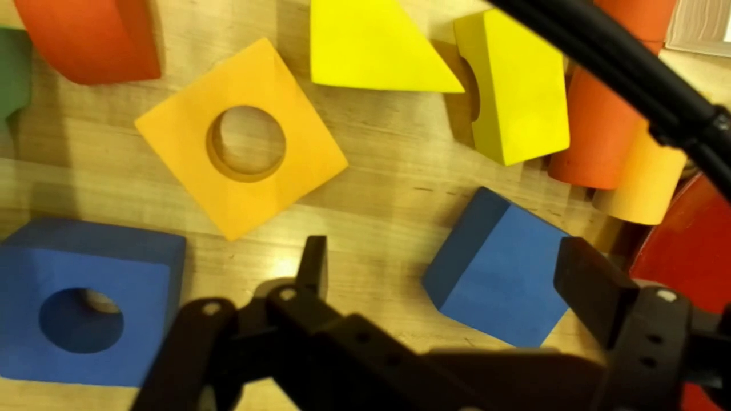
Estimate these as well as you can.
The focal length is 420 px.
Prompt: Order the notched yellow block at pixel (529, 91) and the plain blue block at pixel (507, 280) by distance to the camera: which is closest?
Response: The notched yellow block

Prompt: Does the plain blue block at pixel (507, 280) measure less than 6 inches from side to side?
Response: Yes

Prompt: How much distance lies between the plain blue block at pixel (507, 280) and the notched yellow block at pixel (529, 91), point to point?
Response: 4.2 inches

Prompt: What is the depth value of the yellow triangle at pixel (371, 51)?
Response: 7.5 inches

